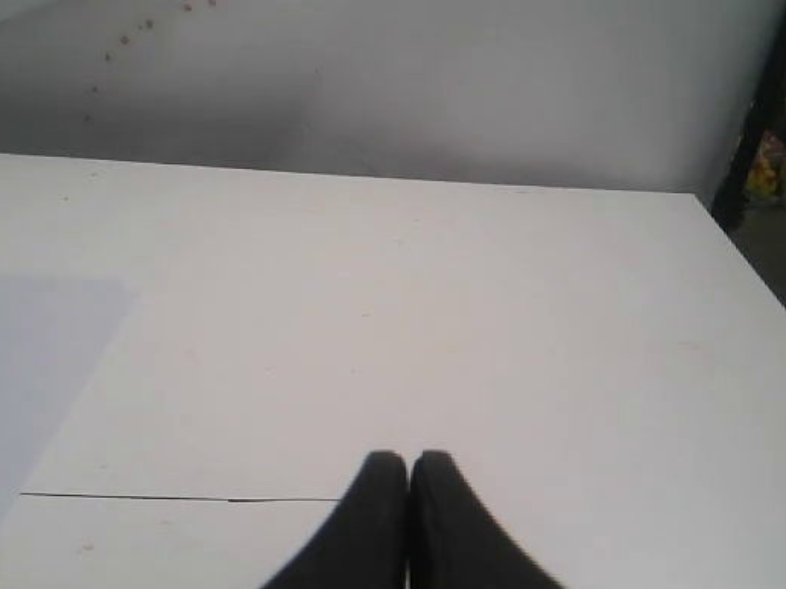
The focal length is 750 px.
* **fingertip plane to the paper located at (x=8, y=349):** 0.31m
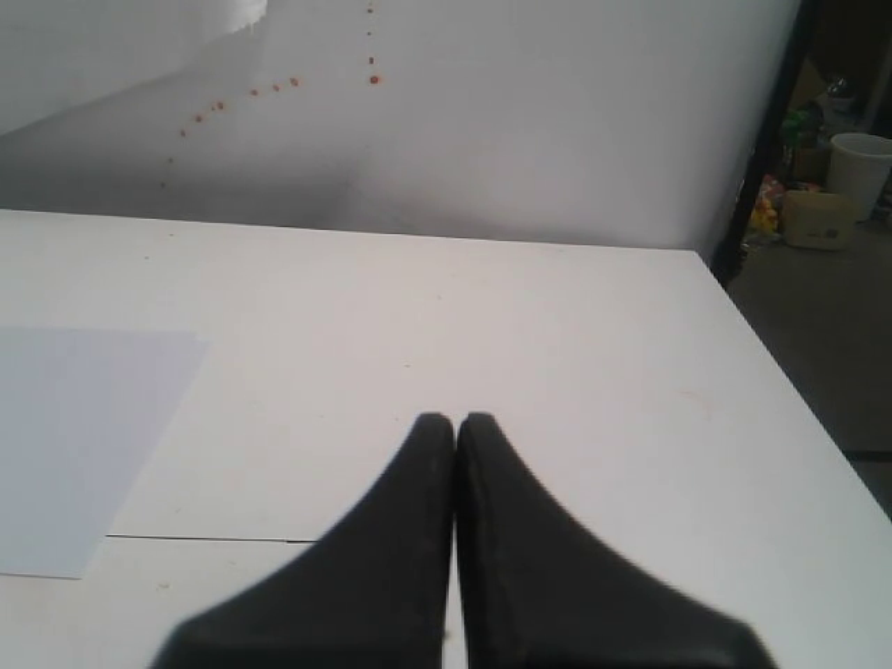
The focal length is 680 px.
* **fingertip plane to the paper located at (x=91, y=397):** 0.31m
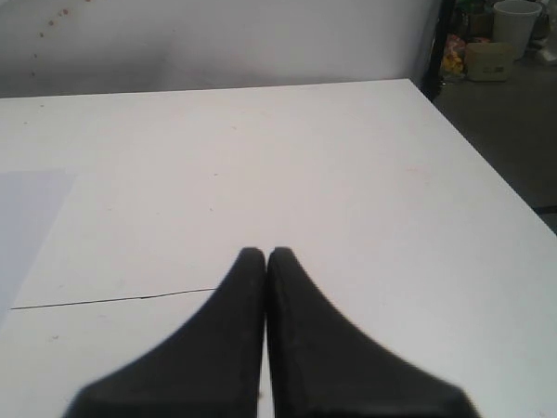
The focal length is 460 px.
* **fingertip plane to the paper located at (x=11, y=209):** 0.31m
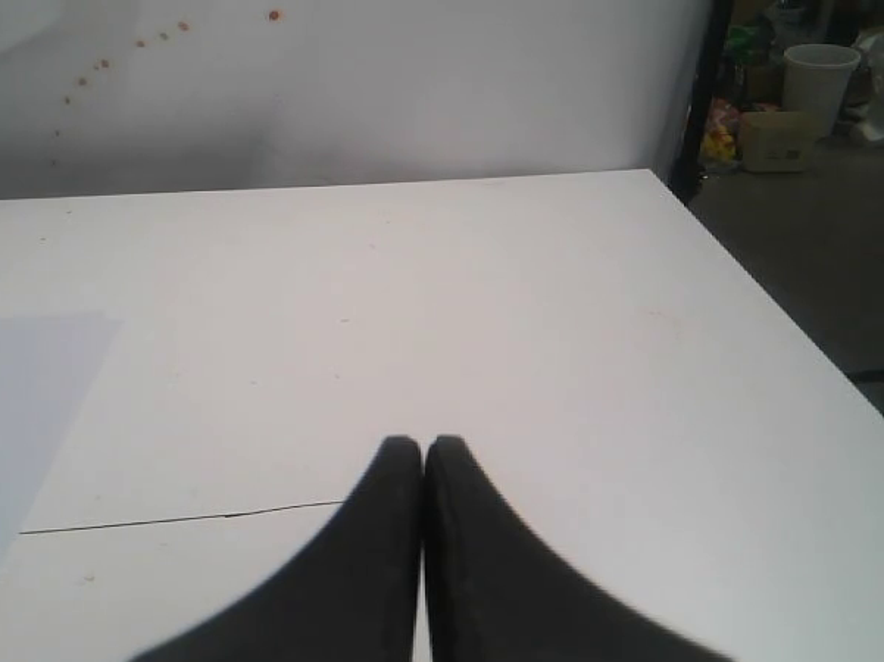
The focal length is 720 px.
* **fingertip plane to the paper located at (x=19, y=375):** 0.31m
